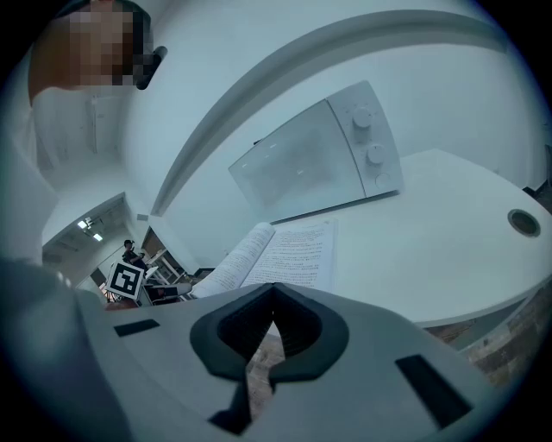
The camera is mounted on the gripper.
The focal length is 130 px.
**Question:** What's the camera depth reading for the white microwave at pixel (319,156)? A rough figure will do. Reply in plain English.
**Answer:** Maybe 276 mm.

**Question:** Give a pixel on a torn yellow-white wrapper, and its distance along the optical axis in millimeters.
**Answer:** I can't tell, because I don't see any torn yellow-white wrapper.

